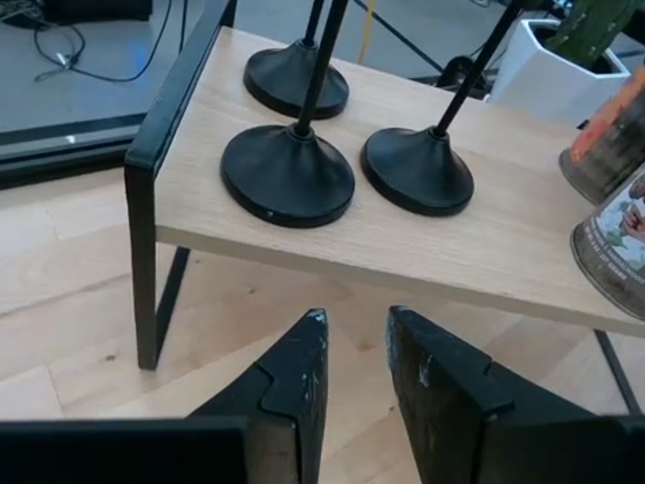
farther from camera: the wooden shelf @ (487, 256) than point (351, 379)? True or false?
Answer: false
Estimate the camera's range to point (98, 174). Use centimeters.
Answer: ~39 centimeters
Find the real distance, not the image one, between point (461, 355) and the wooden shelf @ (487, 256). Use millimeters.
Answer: ~169 millimeters
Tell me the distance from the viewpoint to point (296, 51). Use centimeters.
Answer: ~26 centimeters
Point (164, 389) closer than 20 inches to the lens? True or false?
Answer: true
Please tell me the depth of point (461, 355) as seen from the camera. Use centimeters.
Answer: ~8 centimeters
